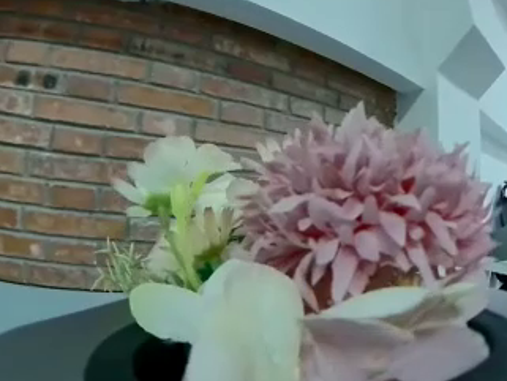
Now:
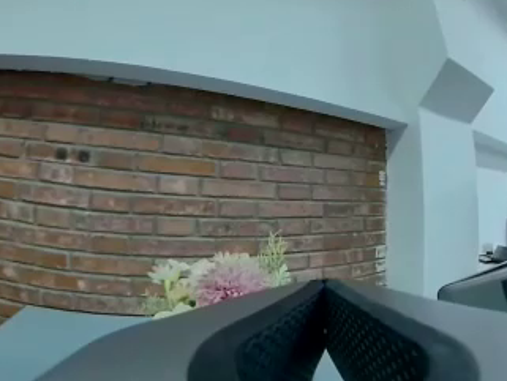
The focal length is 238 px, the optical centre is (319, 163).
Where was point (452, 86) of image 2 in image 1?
[470, 55]
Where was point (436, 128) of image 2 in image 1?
[450, 97]
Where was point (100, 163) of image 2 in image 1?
[69, 91]
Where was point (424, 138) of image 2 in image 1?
[440, 104]
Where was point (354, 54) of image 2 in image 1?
[377, 5]
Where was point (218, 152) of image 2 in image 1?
[219, 90]
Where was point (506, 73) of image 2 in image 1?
[505, 61]
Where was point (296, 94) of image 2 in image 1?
[319, 30]
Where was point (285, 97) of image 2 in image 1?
[305, 33]
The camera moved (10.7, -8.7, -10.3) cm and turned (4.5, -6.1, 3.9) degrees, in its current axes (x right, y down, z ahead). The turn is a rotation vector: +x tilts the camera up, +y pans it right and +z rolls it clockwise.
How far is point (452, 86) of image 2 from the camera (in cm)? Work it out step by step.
Same point in image 1: (470, 55)
Lens distortion: too large to triangulate
Depth by eye ≈ 84.9 cm
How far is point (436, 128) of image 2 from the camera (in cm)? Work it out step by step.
Same point in image 1: (450, 97)
Lens distortion: too large to triangulate
Depth by eye ≈ 89.8 cm
